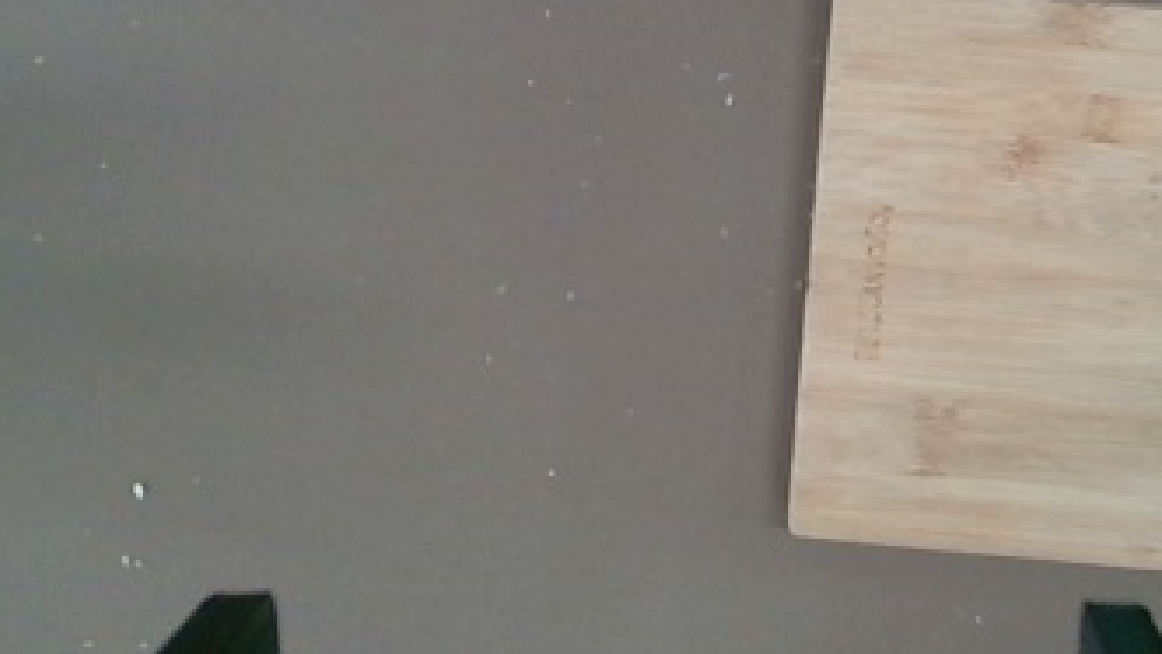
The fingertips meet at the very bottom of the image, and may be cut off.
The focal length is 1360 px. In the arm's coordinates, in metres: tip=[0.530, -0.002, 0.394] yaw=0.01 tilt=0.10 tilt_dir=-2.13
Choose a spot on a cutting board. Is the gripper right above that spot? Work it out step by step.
Cutting board: pixel (1104, 243)
Spot straight below the gripper: (797, 97)
Offset right in the picture ~ 0.122 m
Offset up in the picture ~ -0.057 m
Picture right, in the arm's axes = (cos(yaw), sin(yaw)) = (cos(0.01), sin(0.01)) = (1.000, 0.010)
Picture up, in the arm's axes = (-sin(yaw), cos(yaw)) = (-0.010, 1.000)
Move = offset right * picture right + offset up * picture up = 0.122 * (1.000, 0.010) + (-0.057) * (-0.010, 1.000) = (0.123, -0.056) m
Target = tip + move = (0.530, -0.002) + (0.123, -0.056) = (0.653, -0.058) m
Distance to move = sqrt(0.123**2 + (-0.056)**2) = 0.135 m
Lined up (within 0.02 m)? 0.135 >= 0.02, so no
